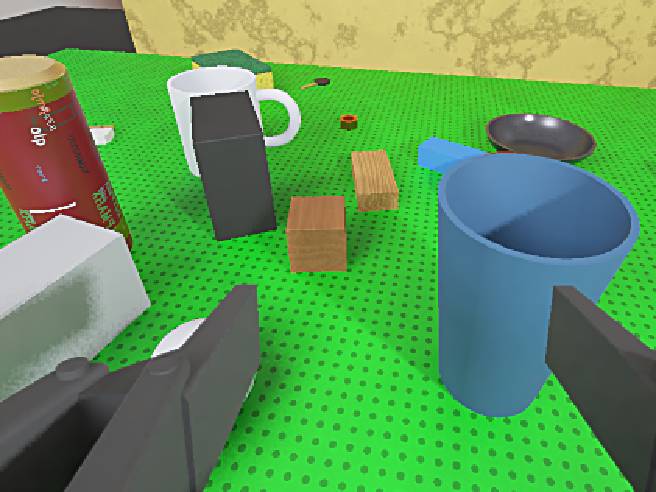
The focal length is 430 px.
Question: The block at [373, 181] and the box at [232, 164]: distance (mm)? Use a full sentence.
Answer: Measured point to point, the block at [373, 181] and the box at [232, 164] are 118 millimetres apart.

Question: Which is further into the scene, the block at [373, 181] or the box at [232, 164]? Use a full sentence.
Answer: For the block at [373, 181] versus the box at [232, 164], the deeper object is the block.

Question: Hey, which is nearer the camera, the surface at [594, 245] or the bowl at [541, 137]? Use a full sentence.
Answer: For the surface at [594, 245] versus the bowl at [541, 137], closer to the camera is the surface at [594, 245].

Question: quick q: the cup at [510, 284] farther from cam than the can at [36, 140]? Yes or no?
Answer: no

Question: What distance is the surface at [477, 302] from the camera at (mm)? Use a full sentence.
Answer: The surface at [477, 302] has a depth from the camera of 165 millimetres.

